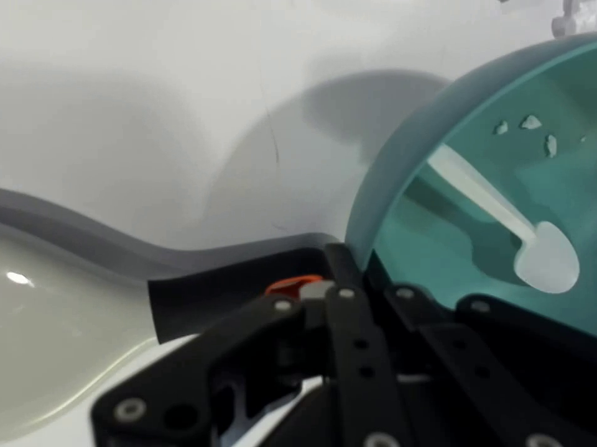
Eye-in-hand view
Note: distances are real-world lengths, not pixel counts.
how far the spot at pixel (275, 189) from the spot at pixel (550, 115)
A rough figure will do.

Approx. 13 cm.

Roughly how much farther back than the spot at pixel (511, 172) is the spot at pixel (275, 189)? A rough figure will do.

Approx. 4 cm.

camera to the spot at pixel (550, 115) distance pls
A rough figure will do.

Approx. 19 cm.

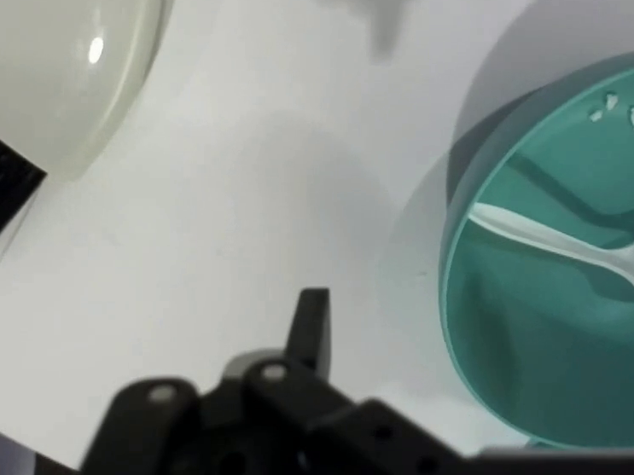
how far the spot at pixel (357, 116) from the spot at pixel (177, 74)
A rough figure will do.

Approx. 7 cm.

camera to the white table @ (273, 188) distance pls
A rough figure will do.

Approx. 27 cm.

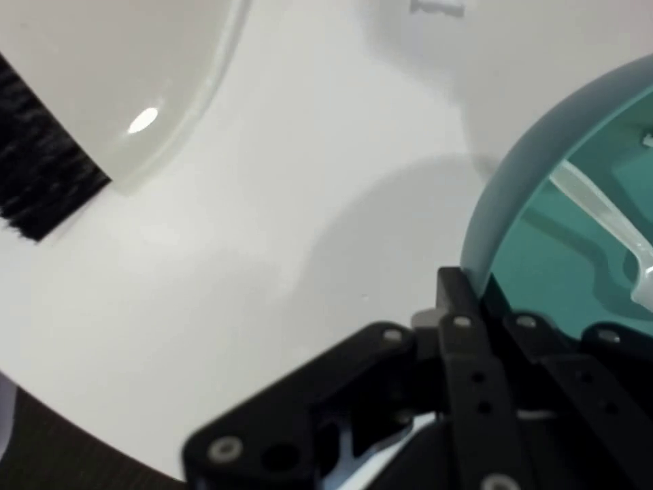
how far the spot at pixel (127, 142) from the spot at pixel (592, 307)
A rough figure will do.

Approx. 23 cm.

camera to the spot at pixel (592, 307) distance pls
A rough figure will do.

Approx. 20 cm.

